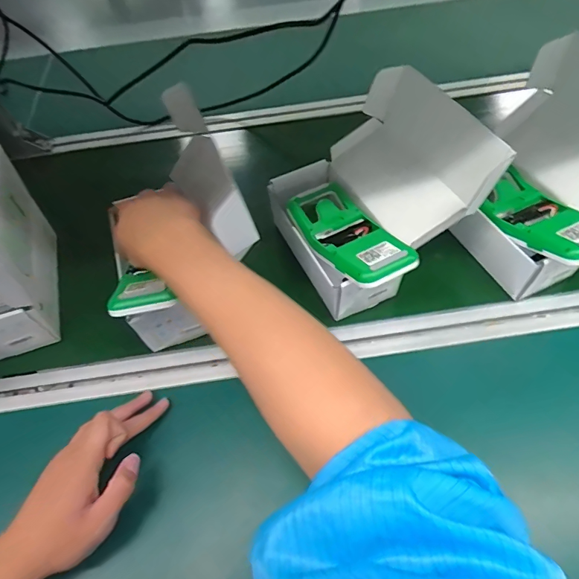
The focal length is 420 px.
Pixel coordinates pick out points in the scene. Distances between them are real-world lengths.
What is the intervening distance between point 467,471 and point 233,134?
633 mm

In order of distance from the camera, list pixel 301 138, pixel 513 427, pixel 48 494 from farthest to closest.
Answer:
pixel 301 138 → pixel 513 427 → pixel 48 494

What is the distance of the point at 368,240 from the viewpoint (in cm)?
45.8

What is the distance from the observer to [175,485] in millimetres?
417

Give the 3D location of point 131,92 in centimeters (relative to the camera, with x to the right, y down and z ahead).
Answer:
(-24.2, -30.1, 64.5)

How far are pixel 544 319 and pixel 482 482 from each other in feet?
1.151

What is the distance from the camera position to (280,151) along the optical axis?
779 millimetres

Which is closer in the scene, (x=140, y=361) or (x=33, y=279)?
(x=140, y=361)

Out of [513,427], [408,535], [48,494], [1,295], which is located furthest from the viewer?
[513,427]

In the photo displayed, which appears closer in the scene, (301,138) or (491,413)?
(491,413)

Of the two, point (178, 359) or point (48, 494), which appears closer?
point (48, 494)

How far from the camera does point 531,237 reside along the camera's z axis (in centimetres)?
46.0

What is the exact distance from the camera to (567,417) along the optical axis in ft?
1.646

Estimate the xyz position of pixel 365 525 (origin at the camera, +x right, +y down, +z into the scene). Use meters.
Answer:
(0.036, 0.110, 0.197)

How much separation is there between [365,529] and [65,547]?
28.7 centimetres

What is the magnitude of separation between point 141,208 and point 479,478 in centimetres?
36.1

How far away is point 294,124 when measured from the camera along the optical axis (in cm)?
76.3

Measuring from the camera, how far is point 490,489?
0.212m

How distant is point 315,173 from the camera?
561mm

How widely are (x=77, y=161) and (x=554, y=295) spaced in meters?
0.746

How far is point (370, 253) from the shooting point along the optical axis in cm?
43.9

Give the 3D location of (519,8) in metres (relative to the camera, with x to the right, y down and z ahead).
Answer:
(0.663, -0.811, 1.217)

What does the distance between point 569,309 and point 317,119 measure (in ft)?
1.715
